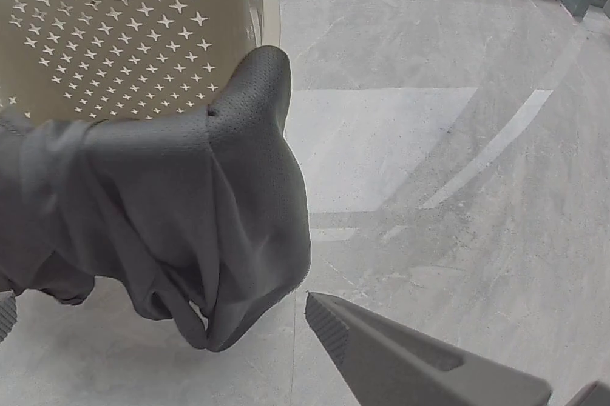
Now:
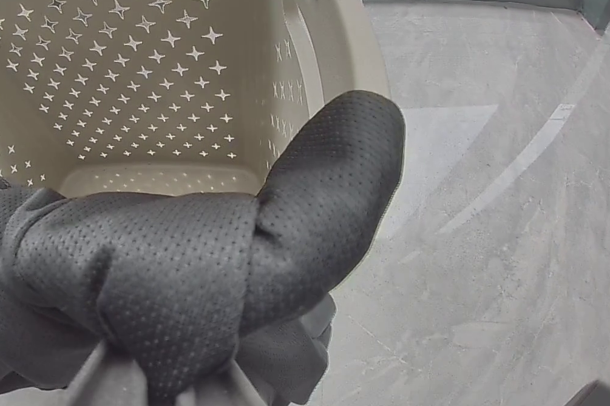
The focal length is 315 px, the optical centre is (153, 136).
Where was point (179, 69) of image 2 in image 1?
[173, 46]
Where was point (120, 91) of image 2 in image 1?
[123, 64]
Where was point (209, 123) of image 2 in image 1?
[198, 92]
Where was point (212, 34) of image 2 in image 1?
[199, 18]
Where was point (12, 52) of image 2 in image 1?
[31, 31]
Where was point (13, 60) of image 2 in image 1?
[31, 38]
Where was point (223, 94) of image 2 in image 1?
[209, 67]
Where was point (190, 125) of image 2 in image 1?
[182, 93]
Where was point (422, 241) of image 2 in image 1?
[382, 194]
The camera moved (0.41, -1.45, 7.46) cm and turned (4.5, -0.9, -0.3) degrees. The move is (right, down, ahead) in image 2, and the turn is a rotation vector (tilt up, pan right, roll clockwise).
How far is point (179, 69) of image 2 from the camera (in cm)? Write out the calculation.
Match in image 1: (173, 46)
Lens distortion: small
Corrected for the turn = (173, 46) rotated by (-4.5, 0.9, 0.3) degrees = (178, 72)
Disparity in y = 72 − 69 = 3 px, too small to triangulate
Depth by eye ≈ 32.4 cm
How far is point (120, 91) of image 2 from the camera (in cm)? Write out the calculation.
Match in image 1: (123, 64)
Lens distortion: small
Corrected for the turn = (123, 64) rotated by (-4.5, 0.9, 0.3) degrees = (129, 90)
Disparity in x = 129 − 120 = 9 px, too small to triangulate
Depth by eye ≈ 37.3 cm
